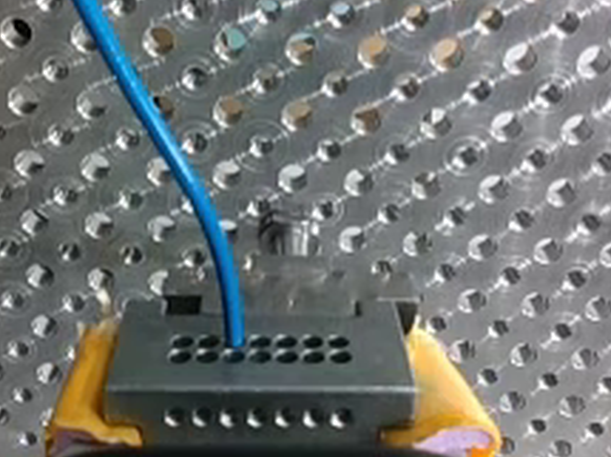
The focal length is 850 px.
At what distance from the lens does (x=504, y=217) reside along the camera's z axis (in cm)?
26.7

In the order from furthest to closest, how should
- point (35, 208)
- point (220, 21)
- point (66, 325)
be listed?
point (66, 325) > point (35, 208) > point (220, 21)

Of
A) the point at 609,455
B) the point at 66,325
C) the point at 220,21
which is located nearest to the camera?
the point at 220,21

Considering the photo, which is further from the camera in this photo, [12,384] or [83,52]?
[12,384]

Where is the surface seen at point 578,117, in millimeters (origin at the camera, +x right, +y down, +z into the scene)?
(78, -32, 252)

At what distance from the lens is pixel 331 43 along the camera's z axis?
9.46 inches

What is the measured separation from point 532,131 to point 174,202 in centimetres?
10.9

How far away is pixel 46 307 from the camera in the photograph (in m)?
0.28

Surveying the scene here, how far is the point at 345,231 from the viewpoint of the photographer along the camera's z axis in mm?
269

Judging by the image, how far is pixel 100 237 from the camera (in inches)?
10.58

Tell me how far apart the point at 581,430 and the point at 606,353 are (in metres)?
0.03

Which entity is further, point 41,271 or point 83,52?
point 41,271

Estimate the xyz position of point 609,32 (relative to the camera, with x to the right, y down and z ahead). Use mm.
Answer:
(82, -53, 241)

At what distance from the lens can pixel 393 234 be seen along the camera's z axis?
270 mm

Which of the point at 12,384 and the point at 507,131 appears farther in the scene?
the point at 12,384

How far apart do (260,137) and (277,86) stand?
17 mm

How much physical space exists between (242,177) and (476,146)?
0.229 ft

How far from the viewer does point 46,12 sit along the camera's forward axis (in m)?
0.23

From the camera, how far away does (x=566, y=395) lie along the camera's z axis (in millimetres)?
301

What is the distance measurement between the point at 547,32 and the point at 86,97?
0.430 feet

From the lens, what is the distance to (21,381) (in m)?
0.30

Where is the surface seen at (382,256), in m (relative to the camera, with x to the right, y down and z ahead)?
(0.024, 0.009, 0.273)

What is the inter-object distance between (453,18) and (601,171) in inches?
2.61
